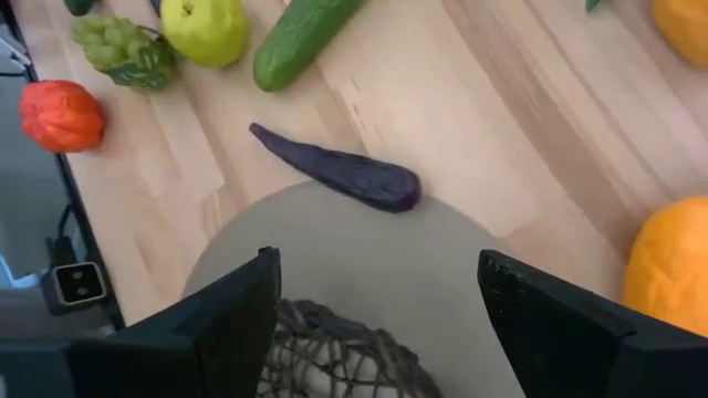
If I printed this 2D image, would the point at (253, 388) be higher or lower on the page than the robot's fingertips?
In the 2D image, the point at (253, 388) appears lower than the robot's fingertips.

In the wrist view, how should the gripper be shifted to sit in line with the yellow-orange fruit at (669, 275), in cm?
I'd say 16.5 cm right and 5.1 cm down.

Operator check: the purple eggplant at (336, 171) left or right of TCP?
Looks like left.

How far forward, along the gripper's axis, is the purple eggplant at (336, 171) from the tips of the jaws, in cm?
Something like 17.7 cm.

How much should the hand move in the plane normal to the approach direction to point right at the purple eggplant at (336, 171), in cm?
The gripper should go 2.2 cm left and 2.1 cm down.

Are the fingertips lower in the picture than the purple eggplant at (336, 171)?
Yes.

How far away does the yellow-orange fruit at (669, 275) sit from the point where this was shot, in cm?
I'd estimate 19.5 cm.

